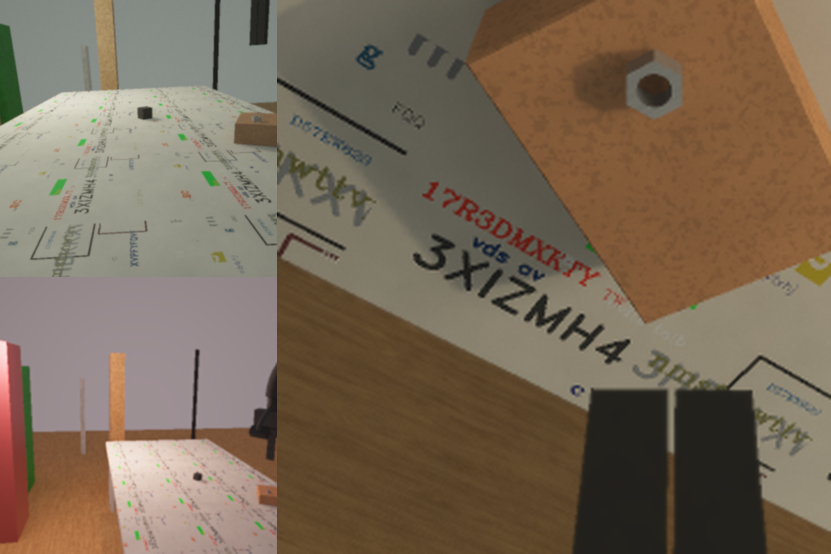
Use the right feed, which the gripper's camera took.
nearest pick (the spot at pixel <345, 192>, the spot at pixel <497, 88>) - the spot at pixel <497, 88>
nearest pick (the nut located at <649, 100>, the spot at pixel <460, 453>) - the nut located at <649, 100>
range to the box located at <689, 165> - 0.241 meters
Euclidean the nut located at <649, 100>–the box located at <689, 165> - 0.022 meters
